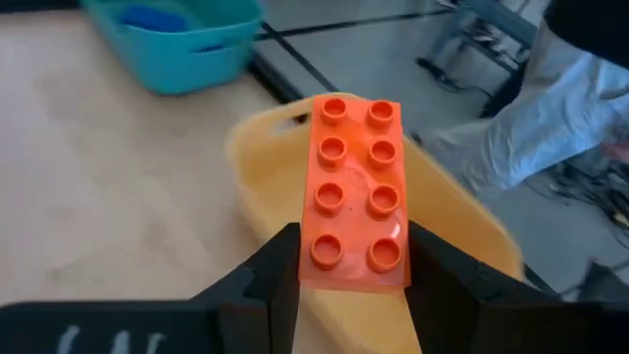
From the viewpoint of this photo, the spot at column 346, row 46 is 216 centimeters away.
Measured from the camera, the spot at column 153, row 26 is 35 centimeters away.
Measured from the camera, the spot at column 176, row 281 is 22 centimeters away.
The spot at column 492, row 32 and the spot at column 307, row 50 are 146 centimeters apart.
Relative to the spot at column 307, row 50, the spot at column 492, row 32 is further back by 39 centimeters.
Seen from the camera, the spot at column 133, row 238 lies at a depth of 23 centimeters.
The spot at column 40, row 174 has a depth from the camera of 24 centimeters.
